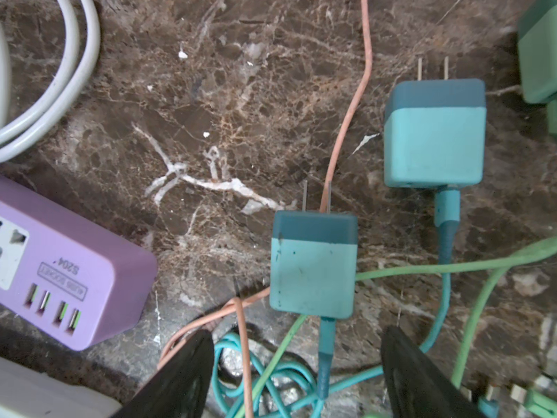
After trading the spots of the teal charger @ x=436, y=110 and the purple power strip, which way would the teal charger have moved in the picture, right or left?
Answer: left
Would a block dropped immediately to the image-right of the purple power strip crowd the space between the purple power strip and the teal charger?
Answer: yes
